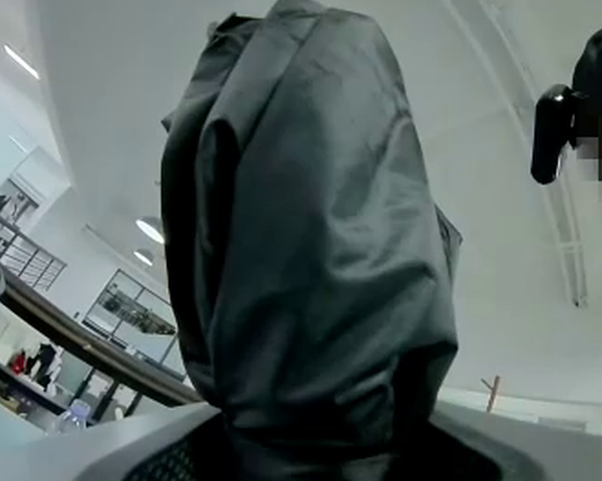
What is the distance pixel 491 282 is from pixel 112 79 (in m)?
5.284

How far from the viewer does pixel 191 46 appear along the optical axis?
2.705 m

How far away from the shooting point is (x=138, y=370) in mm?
678

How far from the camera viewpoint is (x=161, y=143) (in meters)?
3.989

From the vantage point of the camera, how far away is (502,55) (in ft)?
4.989

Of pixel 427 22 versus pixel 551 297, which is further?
pixel 551 297

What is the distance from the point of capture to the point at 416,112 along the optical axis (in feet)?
7.554

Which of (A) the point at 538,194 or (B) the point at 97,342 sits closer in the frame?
(B) the point at 97,342

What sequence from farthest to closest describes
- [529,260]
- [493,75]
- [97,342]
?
[529,260] → [493,75] → [97,342]

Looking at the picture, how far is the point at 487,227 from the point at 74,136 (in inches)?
197.92

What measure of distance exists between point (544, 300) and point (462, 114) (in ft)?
9.111

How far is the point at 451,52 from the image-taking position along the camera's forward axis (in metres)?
1.740

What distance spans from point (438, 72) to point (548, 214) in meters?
1.741

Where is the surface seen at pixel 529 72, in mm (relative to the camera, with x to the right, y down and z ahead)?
(1573, -1231, 1447)

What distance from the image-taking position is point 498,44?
4.854 ft

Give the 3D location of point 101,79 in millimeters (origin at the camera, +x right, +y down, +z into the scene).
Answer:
(-2133, -1771, 2427)

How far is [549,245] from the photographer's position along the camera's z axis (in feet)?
7.745
